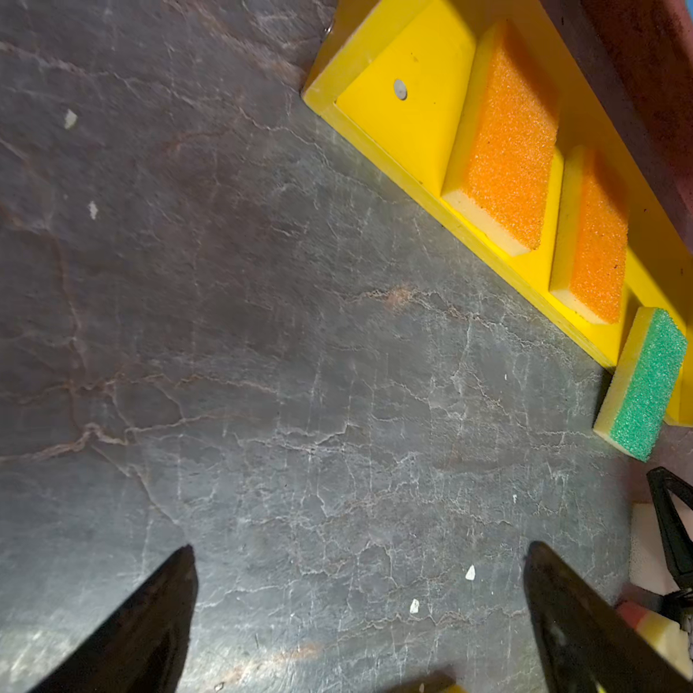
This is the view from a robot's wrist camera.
Pointing the fingers straight at the shelved orange sponge seen at (498, 171) calls for a shift of 8.2 cm right and 7.0 cm up.
For the fingertips to be even with the shelved orange sponge seen at (498, 171), the arm must advance 17.9 cm.
The green-topped sponge seen at (632, 410) appears at a camera distance of 33.8 cm.
To grasp the green-topped sponge seen at (632, 410), the jaws have to slide right.
